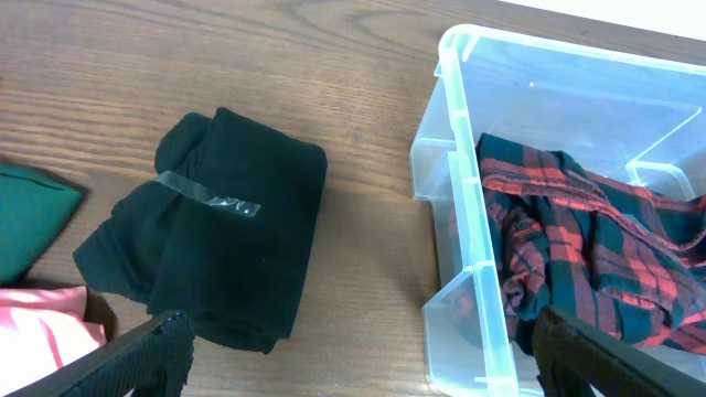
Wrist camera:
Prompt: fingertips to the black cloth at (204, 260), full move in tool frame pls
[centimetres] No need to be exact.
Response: 10cm to the left, 7cm down and 13cm forward

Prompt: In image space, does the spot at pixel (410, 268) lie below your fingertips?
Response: no

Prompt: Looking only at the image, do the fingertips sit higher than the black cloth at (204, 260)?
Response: no

